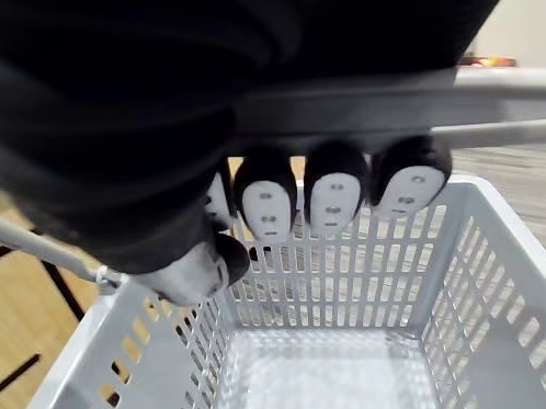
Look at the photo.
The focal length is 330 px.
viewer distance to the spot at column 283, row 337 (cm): 37.5
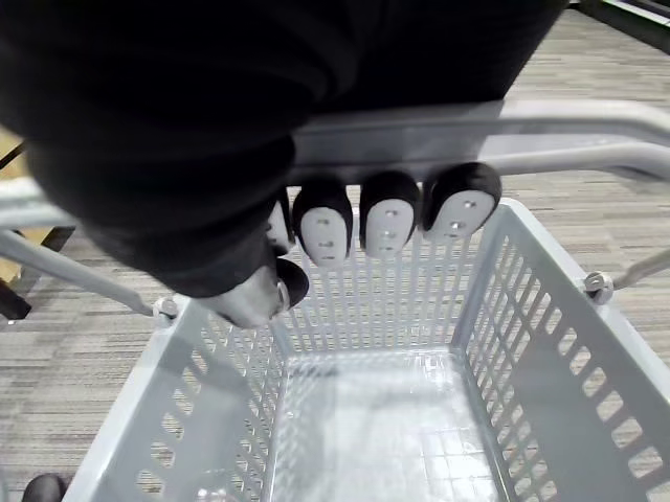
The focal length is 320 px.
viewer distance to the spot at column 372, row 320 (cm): 36.2
